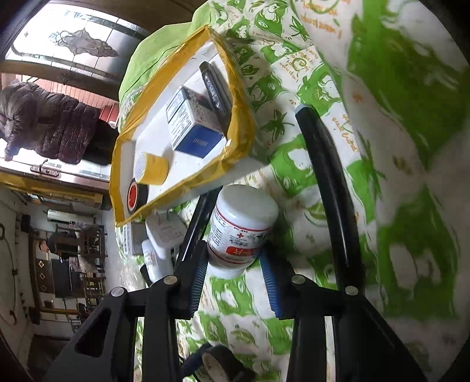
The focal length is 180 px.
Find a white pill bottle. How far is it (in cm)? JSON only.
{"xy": [245, 214], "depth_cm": 8.7}
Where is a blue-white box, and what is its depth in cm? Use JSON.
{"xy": [194, 127], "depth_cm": 13.5}
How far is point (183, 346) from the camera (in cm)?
17.2
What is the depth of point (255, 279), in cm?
12.3
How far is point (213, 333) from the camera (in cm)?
14.5
